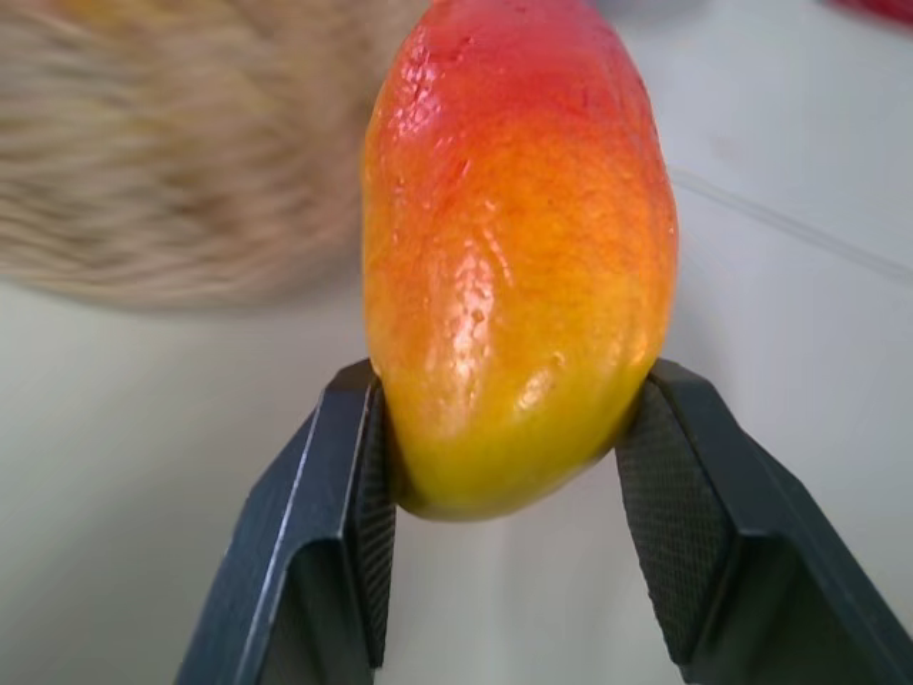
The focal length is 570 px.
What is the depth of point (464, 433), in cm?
6.9
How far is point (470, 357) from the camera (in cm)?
6.9
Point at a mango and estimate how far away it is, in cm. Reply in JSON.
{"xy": [521, 234], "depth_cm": 6.9}
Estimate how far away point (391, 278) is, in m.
0.077
